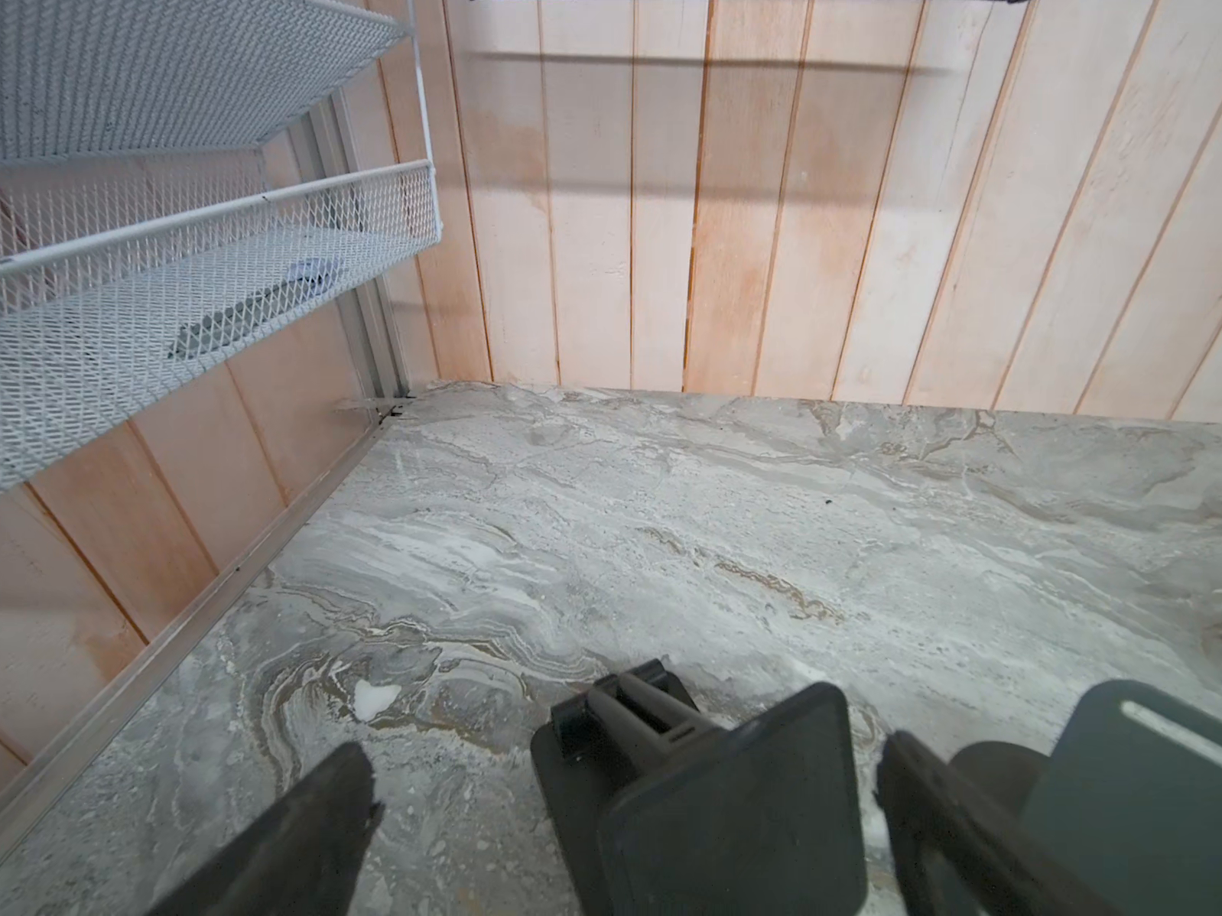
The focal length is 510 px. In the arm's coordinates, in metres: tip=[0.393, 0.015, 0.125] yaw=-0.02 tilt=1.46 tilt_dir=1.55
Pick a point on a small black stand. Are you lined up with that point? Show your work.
Small black stand: at (702, 818)
Where the gripper would land if it went straight down: (626, 809)
Error right in the image ~ 0.016 m
Error up in the image ~ 0.002 m
Image right, in the arm's axes = (cos(yaw), sin(yaw)) = (cos(-0.02), sin(-0.02)) = (1.000, -0.020)
Image up, in the arm's axes = (-sin(yaw), cos(yaw)) = (0.020, 1.000)
Move = error right * image right + error up * image up = 0.016 * (1.000, -0.020) + 0.002 * (0.020, 1.000) = (0.016, 0.002) m
New position = tip + move = (0.393, 0.015) + (0.016, 0.002) = (0.409, 0.017) m
Distance to move = sqrt(0.016**2 + 0.002**2) = 0.016 m
Lined up (within 0.02 m)? 0.016 < 0.02, so yes
